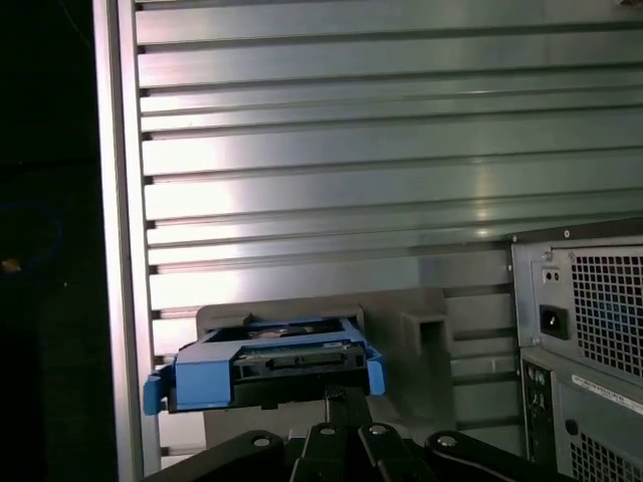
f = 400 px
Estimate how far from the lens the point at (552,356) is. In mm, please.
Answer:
It's 315 mm away.
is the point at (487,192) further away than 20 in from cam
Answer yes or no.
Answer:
No
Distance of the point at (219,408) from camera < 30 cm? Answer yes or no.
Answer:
Yes
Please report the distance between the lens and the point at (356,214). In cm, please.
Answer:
Looks like 35.6 cm.
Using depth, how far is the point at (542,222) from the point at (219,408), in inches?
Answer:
Estimated: 12.6 in.
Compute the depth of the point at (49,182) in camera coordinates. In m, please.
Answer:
That's 1.114 m.
